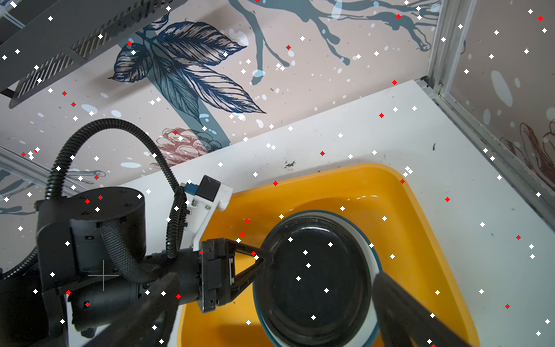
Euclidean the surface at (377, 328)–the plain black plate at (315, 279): 82 millimetres.
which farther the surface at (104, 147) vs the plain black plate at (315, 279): The surface at (104, 147).
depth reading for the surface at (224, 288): 216 millimetres.
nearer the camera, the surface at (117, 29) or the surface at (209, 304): The surface at (209, 304).
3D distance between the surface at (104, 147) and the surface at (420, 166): 845 millimetres.
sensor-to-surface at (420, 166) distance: 354 millimetres.
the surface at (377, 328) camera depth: 217 millimetres.
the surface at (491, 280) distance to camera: 242 millimetres.
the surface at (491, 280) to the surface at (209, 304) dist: 340 millimetres.
